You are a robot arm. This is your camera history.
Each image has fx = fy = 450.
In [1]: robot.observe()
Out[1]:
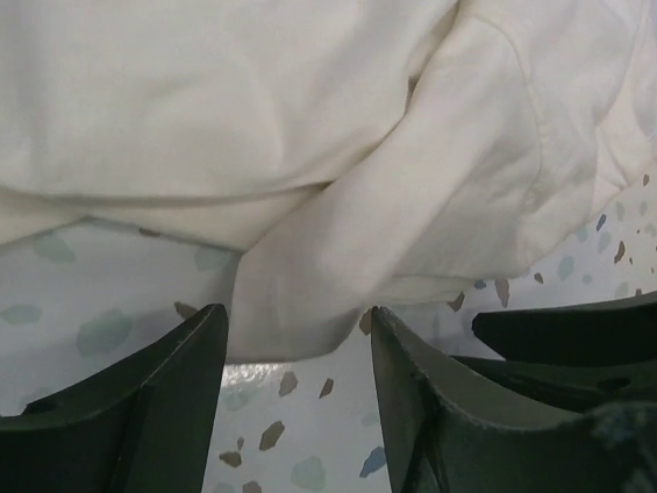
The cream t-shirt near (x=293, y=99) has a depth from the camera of 0.158 meters.
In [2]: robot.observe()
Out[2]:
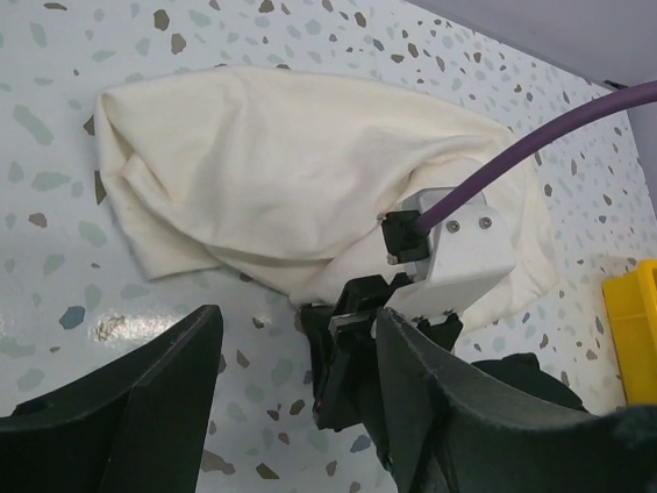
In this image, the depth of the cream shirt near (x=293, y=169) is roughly 0.354 meters.
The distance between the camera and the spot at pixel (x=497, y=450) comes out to 0.052 meters.
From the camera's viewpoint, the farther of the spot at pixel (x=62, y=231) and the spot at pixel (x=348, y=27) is the spot at pixel (x=348, y=27).
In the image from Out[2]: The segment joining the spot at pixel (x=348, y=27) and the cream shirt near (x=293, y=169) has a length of 0.207 meters.
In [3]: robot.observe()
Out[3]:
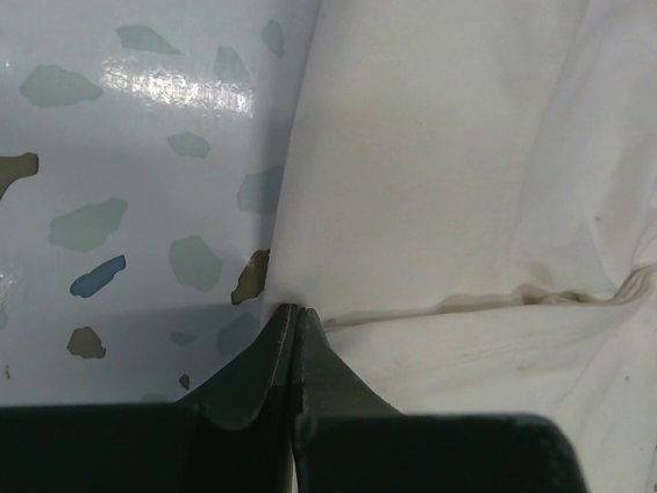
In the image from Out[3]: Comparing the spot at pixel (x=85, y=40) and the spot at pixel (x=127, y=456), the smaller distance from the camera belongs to the spot at pixel (x=127, y=456).
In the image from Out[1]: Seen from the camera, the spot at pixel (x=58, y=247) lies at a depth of 0.155 meters.
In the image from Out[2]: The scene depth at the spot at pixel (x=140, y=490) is 0.080 meters.
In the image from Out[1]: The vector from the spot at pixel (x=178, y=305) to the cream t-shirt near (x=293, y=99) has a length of 0.090 meters.
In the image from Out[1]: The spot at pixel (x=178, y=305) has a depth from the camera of 0.176 meters.
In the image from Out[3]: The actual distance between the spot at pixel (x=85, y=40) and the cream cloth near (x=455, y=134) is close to 0.121 meters.
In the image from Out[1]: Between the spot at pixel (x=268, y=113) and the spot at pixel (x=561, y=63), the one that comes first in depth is the spot at pixel (x=268, y=113).
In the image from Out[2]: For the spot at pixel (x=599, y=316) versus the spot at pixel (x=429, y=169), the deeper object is the spot at pixel (x=599, y=316).
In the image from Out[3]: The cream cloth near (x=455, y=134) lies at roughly 0.166 meters from the camera.
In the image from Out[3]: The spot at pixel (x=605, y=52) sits 0.195 meters from the camera.
